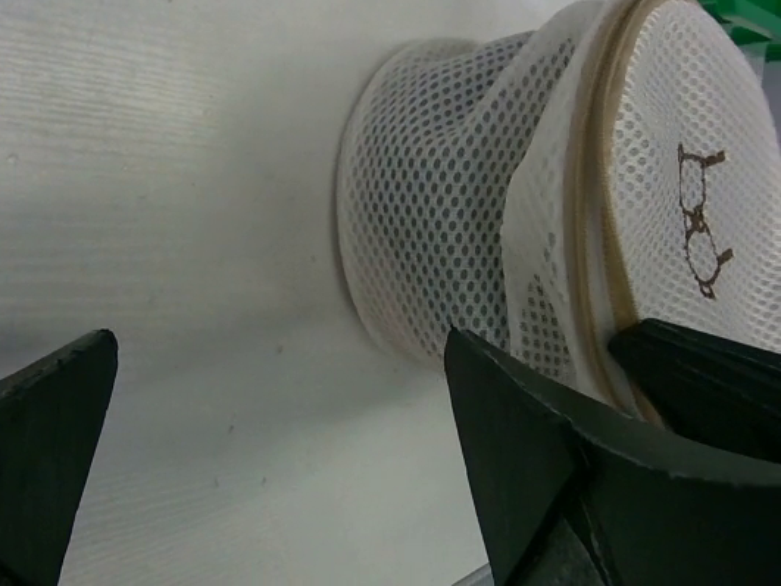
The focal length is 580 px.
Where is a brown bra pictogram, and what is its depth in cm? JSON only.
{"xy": [694, 209], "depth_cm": 19.2}
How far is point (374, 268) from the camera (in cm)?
23.2
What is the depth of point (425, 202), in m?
0.208
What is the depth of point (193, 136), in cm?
19.9
